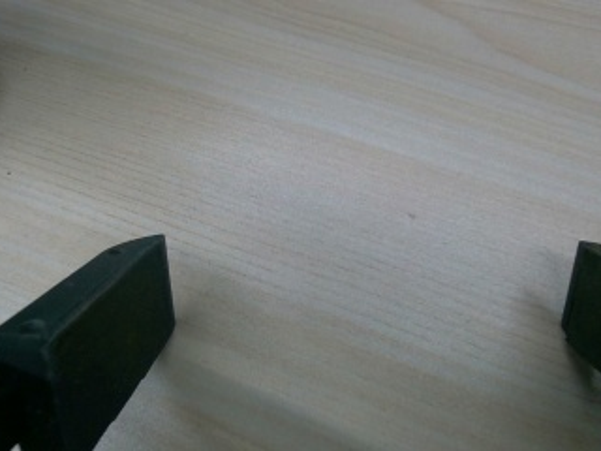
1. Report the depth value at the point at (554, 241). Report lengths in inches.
2.9
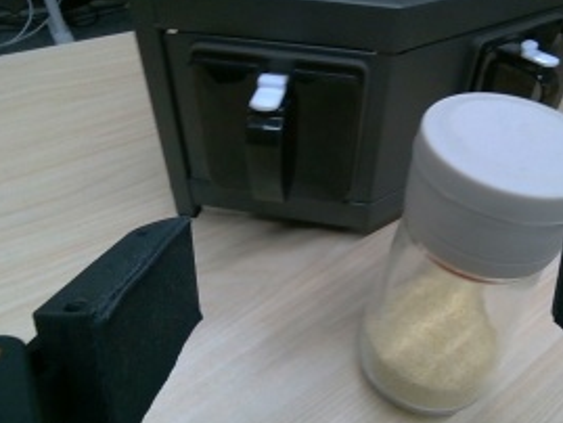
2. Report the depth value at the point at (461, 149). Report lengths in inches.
5.0
